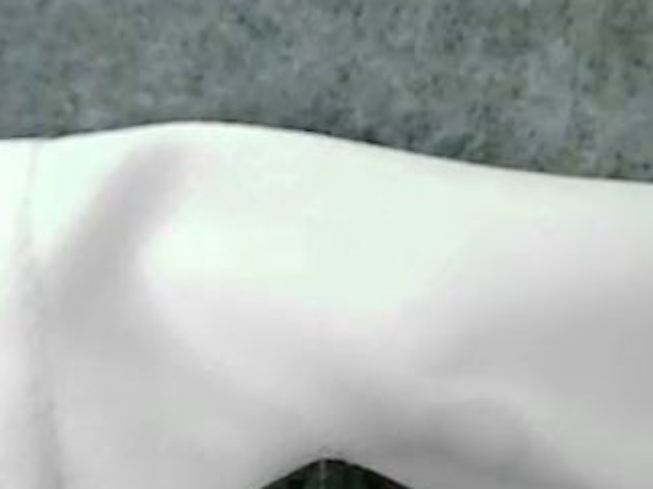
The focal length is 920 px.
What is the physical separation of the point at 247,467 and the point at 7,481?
0.101ft

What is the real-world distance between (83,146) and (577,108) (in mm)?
61

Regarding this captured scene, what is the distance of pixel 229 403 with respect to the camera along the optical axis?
0.12m

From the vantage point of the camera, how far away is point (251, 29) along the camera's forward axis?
11.6 centimetres

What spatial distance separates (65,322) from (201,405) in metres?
0.02

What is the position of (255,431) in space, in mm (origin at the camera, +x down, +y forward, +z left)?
(24, 116, 9)

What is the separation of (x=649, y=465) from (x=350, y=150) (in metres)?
0.05

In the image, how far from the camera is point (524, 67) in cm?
11.3

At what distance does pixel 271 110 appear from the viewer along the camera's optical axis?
0.381 feet

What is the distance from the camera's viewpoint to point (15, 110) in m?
0.12

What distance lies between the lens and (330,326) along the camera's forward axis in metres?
0.11

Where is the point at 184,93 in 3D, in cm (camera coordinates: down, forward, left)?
(-1.8, 11.7, 1.7)

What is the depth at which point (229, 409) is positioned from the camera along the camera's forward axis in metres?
0.12

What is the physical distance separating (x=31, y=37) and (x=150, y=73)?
0.01 m

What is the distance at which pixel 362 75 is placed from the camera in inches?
4.52

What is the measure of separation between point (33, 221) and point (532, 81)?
0.207 feet

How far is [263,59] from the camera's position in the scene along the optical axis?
0.380 ft

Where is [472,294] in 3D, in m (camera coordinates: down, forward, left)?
(0.006, 0.109, -0.017)
